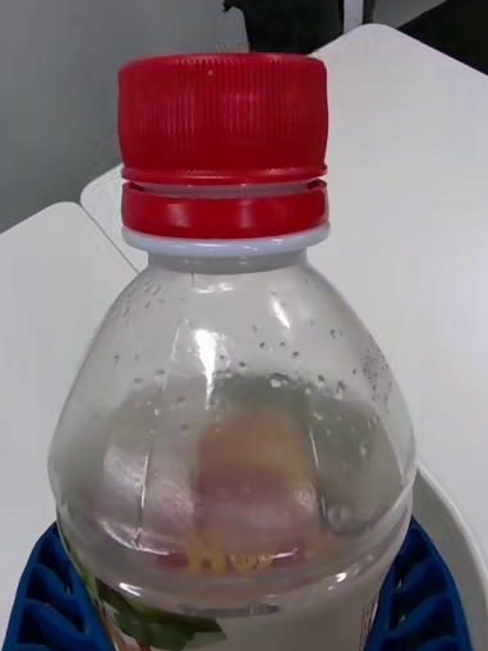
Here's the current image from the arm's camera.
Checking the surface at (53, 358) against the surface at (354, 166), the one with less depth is the surface at (53, 358).
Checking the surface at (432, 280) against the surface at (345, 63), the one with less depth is the surface at (432, 280).
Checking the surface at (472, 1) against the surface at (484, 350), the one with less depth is the surface at (484, 350).
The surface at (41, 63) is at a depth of 45 inches.
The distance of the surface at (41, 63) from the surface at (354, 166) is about 33 inches.
